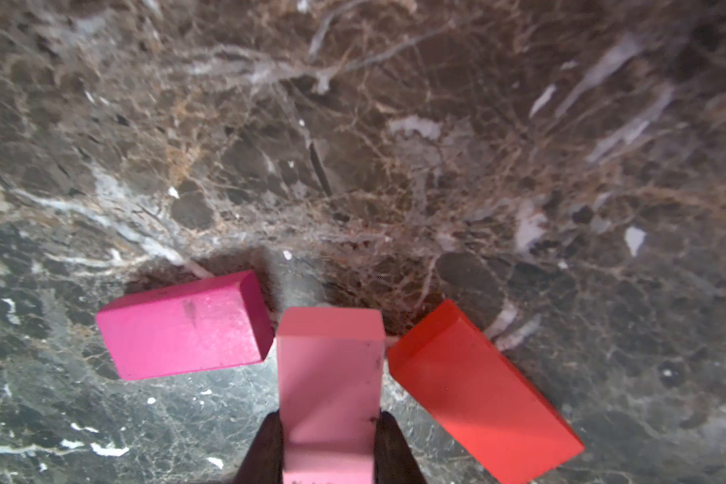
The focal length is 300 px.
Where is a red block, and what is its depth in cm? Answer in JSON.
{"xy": [481, 393], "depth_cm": 9.6}
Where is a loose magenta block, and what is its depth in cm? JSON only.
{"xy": [186, 326], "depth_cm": 10.4}
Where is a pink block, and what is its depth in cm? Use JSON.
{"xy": [329, 374], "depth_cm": 8.0}
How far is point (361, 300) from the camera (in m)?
0.109
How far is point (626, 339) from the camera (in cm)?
9.9
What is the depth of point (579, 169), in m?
0.088
